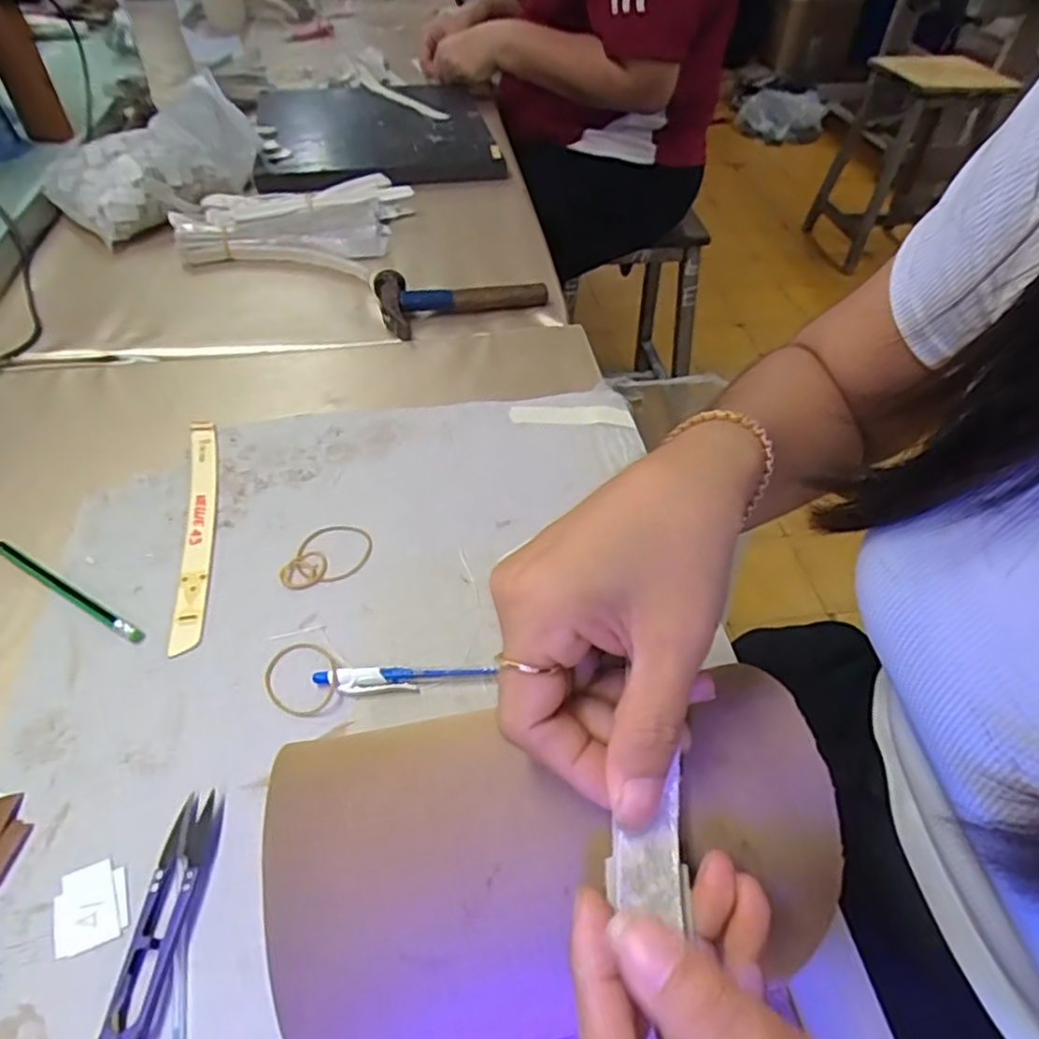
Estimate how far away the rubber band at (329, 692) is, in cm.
37.9
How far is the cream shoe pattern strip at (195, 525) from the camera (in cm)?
45.6
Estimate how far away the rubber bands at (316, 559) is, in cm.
43.9
